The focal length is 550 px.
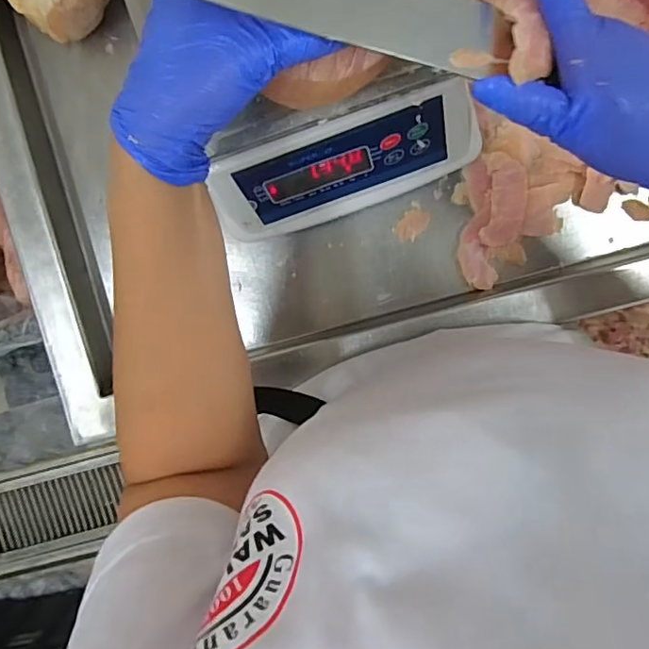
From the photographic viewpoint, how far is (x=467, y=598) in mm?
198

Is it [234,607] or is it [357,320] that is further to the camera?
[357,320]

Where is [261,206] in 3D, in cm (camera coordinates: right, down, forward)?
(-5.1, -10.0, 44.5)

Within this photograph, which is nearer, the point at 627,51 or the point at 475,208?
the point at 627,51

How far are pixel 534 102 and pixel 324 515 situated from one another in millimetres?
224

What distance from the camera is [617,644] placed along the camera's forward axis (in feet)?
0.56

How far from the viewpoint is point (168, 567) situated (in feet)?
0.90

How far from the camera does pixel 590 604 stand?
18.3 cm

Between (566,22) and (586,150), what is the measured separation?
69mm

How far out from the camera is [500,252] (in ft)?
1.63

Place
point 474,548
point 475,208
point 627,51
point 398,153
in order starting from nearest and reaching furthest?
point 474,548 → point 627,51 → point 398,153 → point 475,208

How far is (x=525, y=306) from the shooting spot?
46.4 centimetres

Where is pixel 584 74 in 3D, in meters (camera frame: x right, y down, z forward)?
(0.132, -0.129, 0.268)

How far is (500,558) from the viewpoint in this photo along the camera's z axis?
0.20 m

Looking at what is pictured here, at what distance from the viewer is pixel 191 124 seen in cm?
25.1

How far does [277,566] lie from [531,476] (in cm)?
10.4

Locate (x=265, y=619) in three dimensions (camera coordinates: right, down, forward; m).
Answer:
(-0.021, 0.103, 0.214)

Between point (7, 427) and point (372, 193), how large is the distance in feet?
4.37

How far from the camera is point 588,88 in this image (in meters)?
0.27

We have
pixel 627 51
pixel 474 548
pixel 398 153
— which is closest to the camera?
pixel 474 548

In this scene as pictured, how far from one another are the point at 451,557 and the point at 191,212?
0.648ft

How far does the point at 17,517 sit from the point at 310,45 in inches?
65.81

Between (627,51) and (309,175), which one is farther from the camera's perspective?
(309,175)
